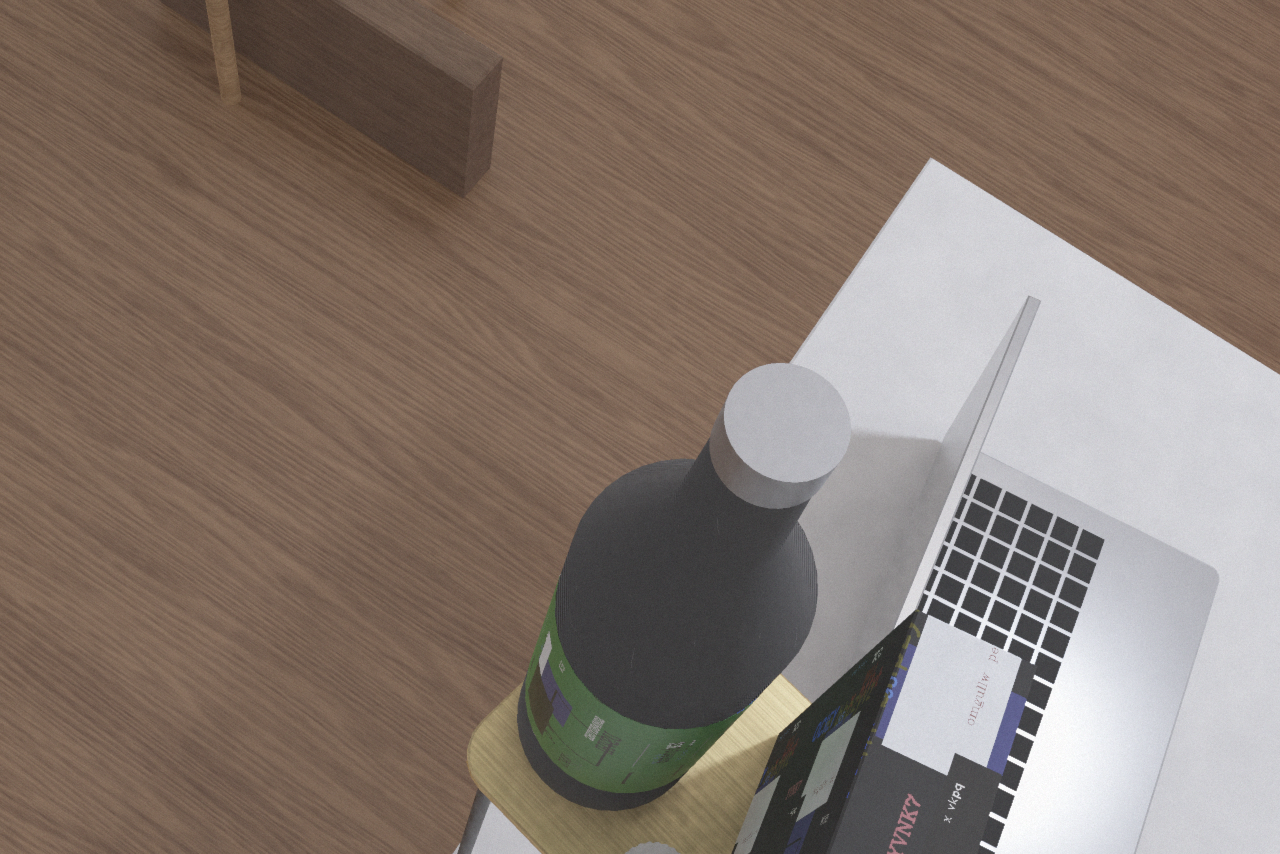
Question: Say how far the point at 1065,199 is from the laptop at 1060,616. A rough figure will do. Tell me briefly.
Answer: About 1458 millimetres, straight-line.

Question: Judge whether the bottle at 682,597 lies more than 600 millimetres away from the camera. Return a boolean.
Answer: false

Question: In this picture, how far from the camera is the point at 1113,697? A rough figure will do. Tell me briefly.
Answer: Approximately 972 millimetres.

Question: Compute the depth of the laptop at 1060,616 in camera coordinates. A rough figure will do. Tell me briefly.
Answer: Looks like 988 millimetres.

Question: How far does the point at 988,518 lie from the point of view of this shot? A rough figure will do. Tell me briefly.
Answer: Close to 1008 millimetres.

